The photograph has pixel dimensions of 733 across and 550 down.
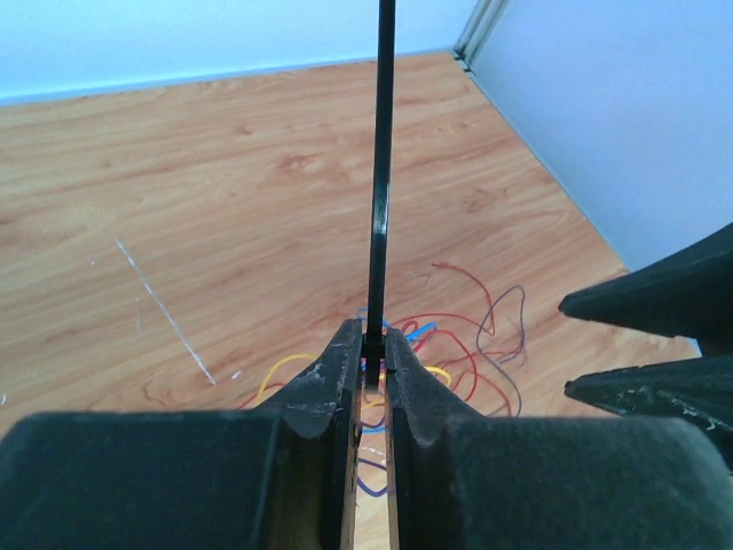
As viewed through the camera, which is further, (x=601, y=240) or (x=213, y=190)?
(x=601, y=240)

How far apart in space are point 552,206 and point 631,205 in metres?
0.130

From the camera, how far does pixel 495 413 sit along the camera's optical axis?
0.445m

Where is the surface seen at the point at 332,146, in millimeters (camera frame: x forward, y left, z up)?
(554, 51, 165)

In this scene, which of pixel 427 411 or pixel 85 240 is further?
pixel 85 240

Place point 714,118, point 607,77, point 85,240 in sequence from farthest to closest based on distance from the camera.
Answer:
point 607,77 > point 714,118 > point 85,240

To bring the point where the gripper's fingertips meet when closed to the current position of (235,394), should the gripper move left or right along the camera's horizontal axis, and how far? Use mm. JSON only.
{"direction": "left", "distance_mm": 116}

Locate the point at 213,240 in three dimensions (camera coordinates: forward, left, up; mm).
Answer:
(442, 158, 39)

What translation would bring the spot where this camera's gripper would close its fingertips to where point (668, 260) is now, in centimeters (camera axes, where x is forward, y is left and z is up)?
(7.2, -14.8, 2.8)

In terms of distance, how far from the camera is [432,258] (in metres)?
0.516

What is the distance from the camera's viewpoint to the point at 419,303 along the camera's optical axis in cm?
48.1

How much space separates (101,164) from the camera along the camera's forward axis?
0.443 meters

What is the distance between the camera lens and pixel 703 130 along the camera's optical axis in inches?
21.76

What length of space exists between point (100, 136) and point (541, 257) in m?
0.525

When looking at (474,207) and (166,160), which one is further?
(474,207)

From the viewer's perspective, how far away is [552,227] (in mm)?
608

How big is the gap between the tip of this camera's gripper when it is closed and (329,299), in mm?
303

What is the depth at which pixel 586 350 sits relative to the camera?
52.1 centimetres

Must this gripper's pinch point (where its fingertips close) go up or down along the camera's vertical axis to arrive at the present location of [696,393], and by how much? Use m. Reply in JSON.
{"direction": "down", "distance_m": 0.028}

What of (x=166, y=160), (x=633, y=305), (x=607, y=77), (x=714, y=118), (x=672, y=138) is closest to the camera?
(x=633, y=305)

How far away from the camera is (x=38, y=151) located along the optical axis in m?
0.429

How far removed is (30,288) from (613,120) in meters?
0.723

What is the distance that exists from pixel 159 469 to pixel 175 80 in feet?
1.982

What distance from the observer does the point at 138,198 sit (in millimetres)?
438

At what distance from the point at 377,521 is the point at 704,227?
1.830 feet

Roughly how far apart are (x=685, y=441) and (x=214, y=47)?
62.0 cm

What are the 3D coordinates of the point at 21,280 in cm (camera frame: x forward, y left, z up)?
(36.9, 29.5, -0.1)
